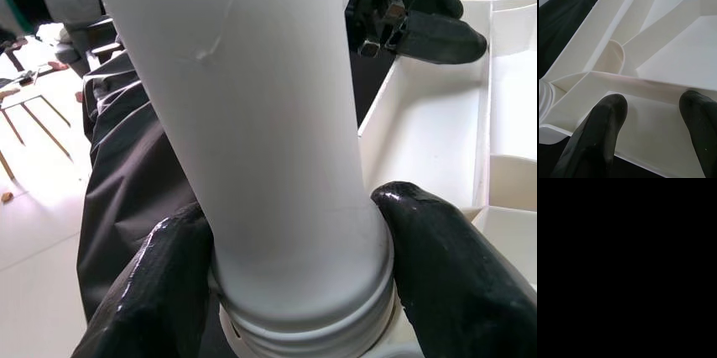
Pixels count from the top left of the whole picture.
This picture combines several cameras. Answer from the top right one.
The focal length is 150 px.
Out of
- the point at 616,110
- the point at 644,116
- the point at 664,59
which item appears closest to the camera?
the point at 616,110

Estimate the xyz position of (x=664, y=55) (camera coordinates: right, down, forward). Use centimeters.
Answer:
(4.0, -3.7, 16.4)

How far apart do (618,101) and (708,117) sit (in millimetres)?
46

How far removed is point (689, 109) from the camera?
79mm

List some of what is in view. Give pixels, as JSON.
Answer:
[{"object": "rim wall", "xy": [646, 89]}]

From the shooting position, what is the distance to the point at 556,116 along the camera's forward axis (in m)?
0.13

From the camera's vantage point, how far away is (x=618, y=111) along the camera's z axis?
81 mm

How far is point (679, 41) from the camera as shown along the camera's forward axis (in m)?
0.17

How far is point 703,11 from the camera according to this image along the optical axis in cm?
17.0

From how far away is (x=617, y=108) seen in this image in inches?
3.18

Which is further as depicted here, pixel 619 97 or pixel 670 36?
pixel 670 36

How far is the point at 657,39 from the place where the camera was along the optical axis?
0.16 m

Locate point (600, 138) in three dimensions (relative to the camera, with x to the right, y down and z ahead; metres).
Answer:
(-0.011, 0.020, 0.061)

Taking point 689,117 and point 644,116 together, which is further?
point 644,116

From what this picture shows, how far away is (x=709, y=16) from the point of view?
0.17m

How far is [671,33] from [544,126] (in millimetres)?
153

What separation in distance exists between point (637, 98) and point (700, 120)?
7.0cm
